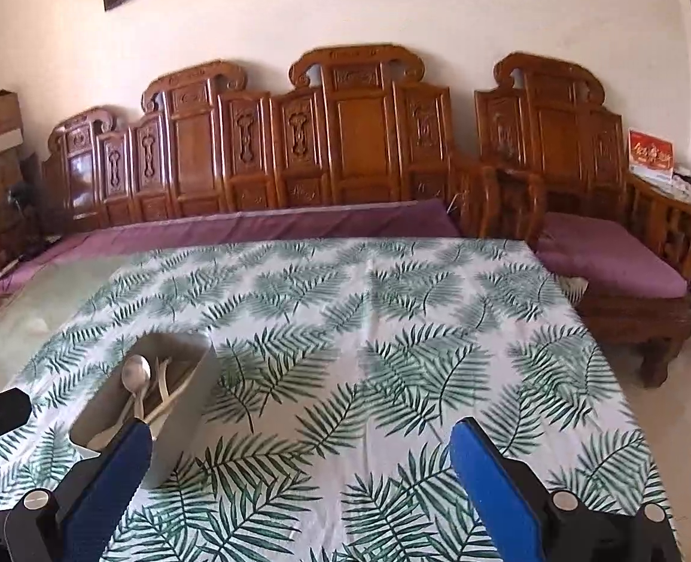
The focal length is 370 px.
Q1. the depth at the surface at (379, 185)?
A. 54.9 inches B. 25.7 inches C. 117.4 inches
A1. A. 54.9 inches

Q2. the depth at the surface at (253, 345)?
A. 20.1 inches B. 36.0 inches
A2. A. 20.1 inches

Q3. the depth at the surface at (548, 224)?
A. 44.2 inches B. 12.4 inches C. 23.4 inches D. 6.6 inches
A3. A. 44.2 inches

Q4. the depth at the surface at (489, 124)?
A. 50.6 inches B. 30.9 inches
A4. A. 50.6 inches

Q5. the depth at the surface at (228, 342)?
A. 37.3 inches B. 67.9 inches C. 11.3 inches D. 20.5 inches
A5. D. 20.5 inches

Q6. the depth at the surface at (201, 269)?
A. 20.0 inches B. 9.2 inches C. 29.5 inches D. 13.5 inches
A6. C. 29.5 inches

